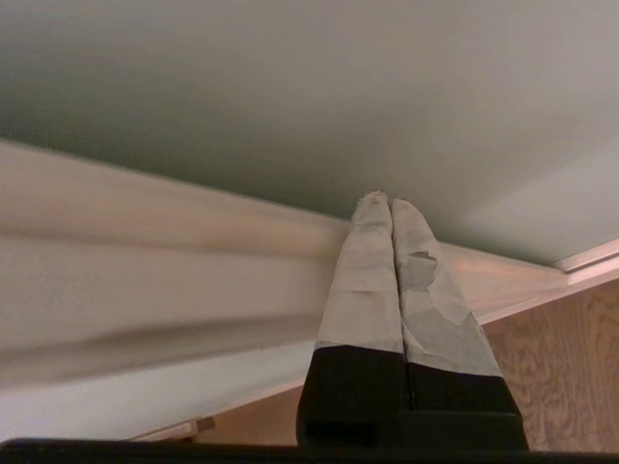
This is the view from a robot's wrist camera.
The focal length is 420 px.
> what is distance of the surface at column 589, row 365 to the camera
66.9 cm
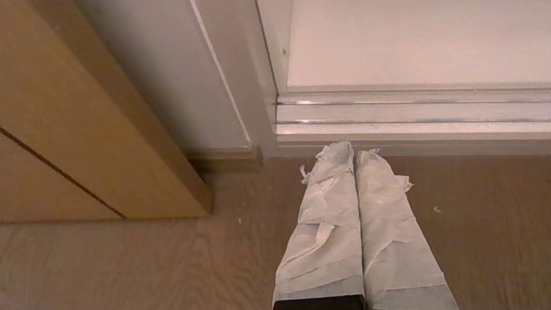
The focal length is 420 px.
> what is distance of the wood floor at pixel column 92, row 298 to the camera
74.3 cm
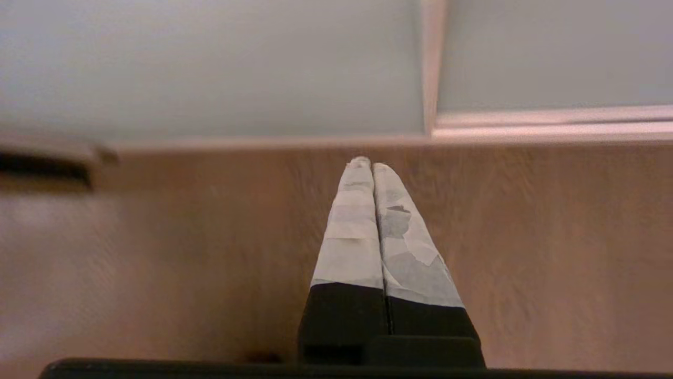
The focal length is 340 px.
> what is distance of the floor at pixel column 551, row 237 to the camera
71.5 cm
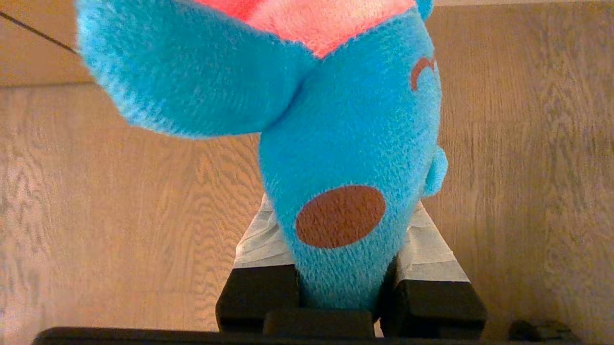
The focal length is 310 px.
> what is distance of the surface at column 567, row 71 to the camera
58.0 cm
